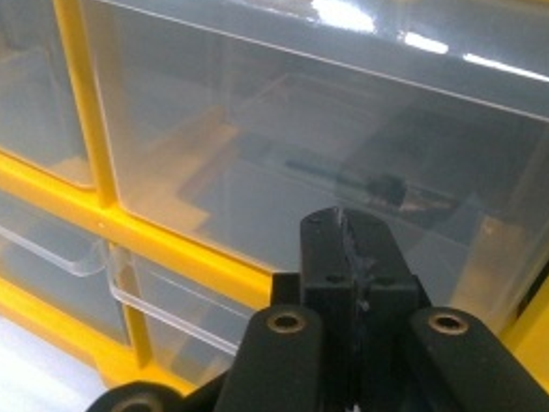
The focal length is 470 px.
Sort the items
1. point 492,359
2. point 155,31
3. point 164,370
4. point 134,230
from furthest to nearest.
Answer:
point 164,370, point 134,230, point 155,31, point 492,359

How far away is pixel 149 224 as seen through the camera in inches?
5.71

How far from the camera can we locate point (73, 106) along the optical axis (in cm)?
12.5

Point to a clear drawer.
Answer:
(344, 151)

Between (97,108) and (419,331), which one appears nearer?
(419,331)

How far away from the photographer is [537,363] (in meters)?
0.094

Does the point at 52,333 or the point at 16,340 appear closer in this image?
the point at 52,333

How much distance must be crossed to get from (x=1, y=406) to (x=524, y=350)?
0.226 m

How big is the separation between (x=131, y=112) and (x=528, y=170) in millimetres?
89

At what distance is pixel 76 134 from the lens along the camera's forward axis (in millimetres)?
133

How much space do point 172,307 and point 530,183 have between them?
0.118 m

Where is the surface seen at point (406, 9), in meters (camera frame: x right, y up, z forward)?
(0.020, 0.030, 0.072)

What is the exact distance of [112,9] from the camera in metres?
0.098

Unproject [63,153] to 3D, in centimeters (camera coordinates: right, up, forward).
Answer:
(-6.5, 1.6, 14.6)

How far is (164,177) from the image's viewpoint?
0.412 feet

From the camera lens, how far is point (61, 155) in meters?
0.147

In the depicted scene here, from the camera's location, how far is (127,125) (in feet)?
0.415

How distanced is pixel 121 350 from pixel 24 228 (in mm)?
77
